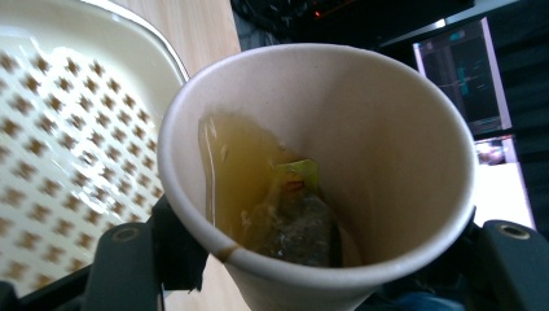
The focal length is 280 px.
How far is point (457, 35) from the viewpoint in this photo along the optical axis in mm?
1495

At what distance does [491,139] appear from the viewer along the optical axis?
1504 mm

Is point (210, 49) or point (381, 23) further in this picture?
point (381, 23)

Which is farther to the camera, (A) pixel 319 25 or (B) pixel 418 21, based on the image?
(A) pixel 319 25

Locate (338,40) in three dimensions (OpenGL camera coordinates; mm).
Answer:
(393, 694, -1684)

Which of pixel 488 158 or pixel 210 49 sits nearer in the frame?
pixel 210 49

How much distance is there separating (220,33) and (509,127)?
66.41 inches

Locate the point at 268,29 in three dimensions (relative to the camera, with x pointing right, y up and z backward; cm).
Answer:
(-3.1, 86.5, -190.6)

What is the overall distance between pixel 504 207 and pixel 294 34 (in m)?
1.72

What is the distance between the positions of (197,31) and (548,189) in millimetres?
2013

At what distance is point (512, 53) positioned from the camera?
59.96 inches

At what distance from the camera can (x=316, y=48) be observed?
0.302ft

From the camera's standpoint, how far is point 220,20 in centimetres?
42.0

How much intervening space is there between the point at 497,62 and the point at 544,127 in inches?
16.78

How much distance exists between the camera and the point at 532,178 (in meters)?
1.55

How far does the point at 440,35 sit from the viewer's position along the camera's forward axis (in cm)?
153.4

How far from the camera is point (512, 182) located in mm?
1490

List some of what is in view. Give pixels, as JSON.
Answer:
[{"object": "wet tea bag", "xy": [290, 224]}]
